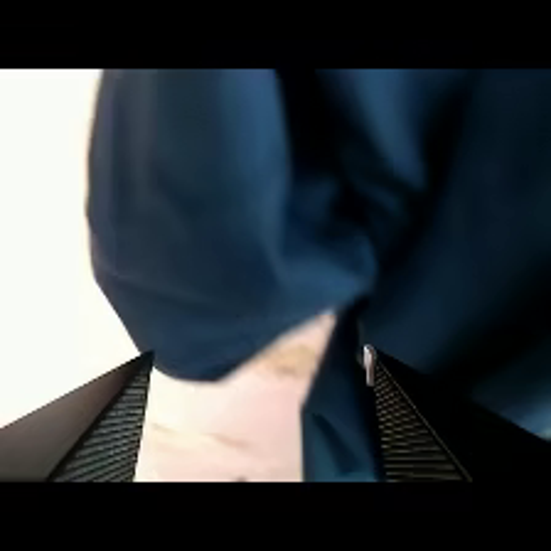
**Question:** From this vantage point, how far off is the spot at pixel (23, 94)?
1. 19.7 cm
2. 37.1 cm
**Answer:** 1

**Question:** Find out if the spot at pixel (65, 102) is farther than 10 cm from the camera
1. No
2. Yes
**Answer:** 2

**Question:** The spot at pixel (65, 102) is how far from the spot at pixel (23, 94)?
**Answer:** 1.3 cm

